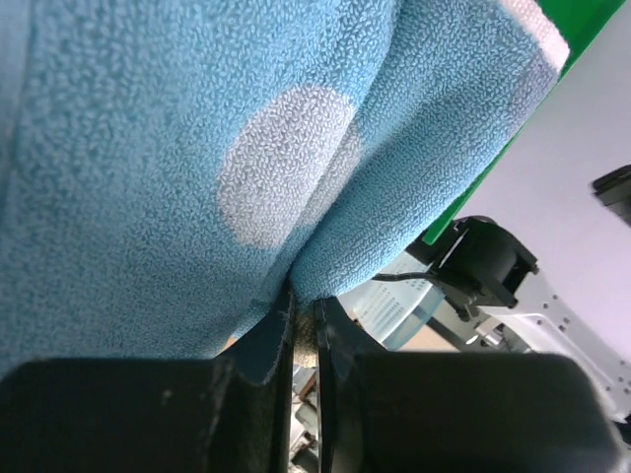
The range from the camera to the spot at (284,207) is 11.5 cm.
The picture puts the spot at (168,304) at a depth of 11.3 cm.
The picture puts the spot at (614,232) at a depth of 60.1 cm.
